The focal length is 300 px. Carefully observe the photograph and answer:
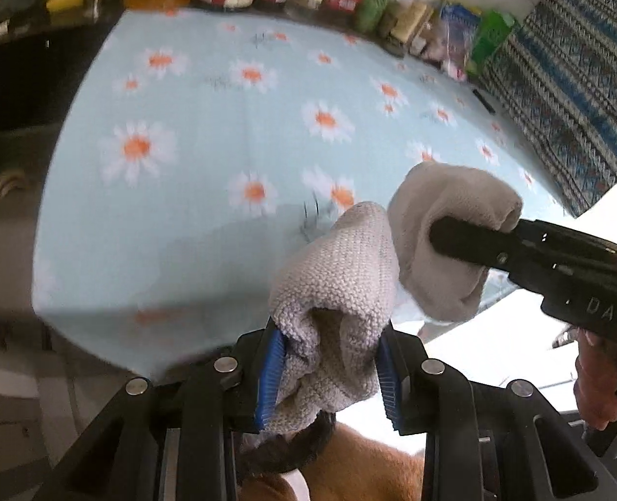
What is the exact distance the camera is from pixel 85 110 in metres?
0.19

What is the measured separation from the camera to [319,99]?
0.999 ft

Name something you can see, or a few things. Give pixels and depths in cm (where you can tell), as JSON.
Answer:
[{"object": "daisy tablecloth", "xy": [232, 142], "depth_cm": 23.4}, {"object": "grey knitted cloth", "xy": [337, 284], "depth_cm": 9.0}, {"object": "striped blue fabric", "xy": [599, 69]}]

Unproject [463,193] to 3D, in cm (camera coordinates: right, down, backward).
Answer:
(7.7, -2.8, -13.4)

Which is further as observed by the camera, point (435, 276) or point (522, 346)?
point (522, 346)

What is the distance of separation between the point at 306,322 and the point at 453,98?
22.06 inches

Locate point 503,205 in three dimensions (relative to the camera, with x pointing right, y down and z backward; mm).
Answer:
(97, -21, -126)

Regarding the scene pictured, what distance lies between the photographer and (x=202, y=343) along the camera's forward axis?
21.8 centimetres

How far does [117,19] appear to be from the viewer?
0.26 metres

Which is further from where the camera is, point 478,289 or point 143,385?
point 478,289

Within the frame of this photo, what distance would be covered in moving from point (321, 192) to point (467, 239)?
13.9cm

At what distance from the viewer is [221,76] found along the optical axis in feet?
0.88

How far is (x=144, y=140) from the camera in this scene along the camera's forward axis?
20.4 cm

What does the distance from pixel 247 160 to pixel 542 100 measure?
0.73 m

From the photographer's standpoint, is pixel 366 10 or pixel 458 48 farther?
pixel 458 48

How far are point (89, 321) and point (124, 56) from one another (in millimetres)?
275

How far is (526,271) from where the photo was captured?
10.1 centimetres

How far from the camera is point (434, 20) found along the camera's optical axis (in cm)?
46.8
